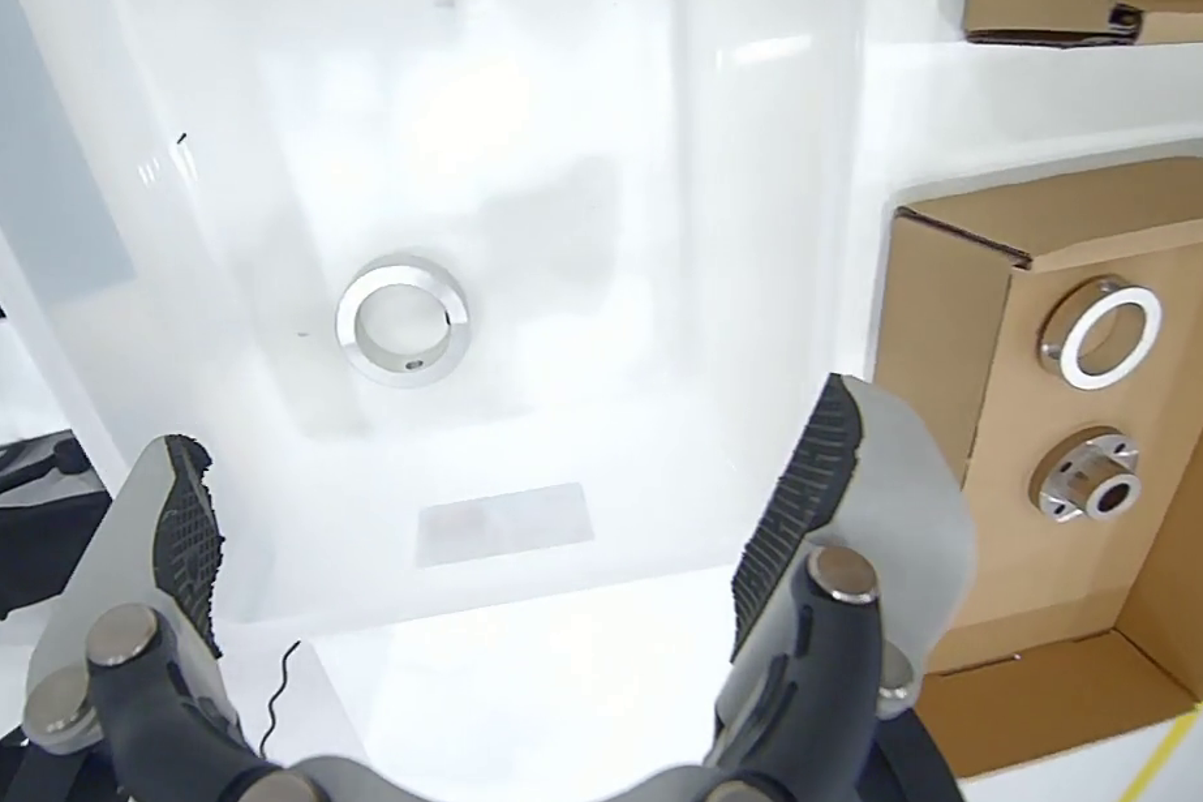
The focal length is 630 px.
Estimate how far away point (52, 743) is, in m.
0.074
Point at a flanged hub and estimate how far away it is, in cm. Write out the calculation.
Pixel: (1087, 477)
Endpoints: (1033, 477), (1137, 471)
Apparent span = sqrt((1137 - 1033)**2 + (477 - 471)**2) = 104 px
Actual span ~ 4.7 cm
Distance from the camera = focal length * actual span / apparent span = 630 * 4.7 / 104 = 28.5 cm
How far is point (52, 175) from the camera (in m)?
0.212
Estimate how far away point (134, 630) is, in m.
0.077
